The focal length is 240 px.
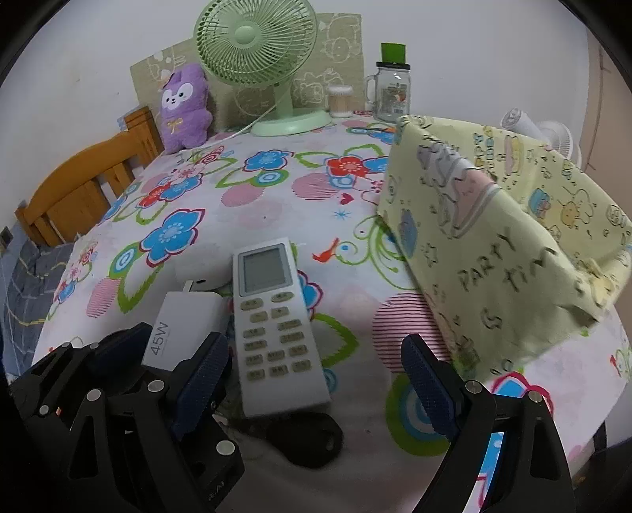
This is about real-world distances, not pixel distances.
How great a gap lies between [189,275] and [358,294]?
0.13 m

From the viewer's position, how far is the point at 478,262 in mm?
83

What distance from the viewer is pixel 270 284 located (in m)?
0.15

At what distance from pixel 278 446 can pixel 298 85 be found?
65.1cm

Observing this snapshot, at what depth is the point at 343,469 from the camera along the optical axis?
3.61 inches

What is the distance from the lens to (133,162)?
20.50 inches

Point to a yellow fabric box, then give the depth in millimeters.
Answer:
(493, 236), 72 millimeters

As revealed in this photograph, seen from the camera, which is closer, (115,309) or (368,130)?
(115,309)

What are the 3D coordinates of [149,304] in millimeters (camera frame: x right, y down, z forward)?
(-141, 29, 172)

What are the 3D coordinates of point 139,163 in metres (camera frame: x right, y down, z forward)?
(-0.511, -0.315, 0.527)

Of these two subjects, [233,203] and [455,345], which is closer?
[455,345]

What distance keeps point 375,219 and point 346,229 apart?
0.03m

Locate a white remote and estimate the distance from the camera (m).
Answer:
(273, 323), 0.132 m

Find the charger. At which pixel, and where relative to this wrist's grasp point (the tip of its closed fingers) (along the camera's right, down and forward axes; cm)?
(185, 320), offset (-7.9, -0.6, 0.1)

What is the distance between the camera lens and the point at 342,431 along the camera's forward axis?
10.6cm

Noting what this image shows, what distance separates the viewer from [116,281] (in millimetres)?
196

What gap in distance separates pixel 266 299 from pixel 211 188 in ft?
0.72

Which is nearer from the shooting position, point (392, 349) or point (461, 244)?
point (461, 244)

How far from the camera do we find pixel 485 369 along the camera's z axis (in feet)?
0.27

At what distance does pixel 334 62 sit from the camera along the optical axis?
42.1cm
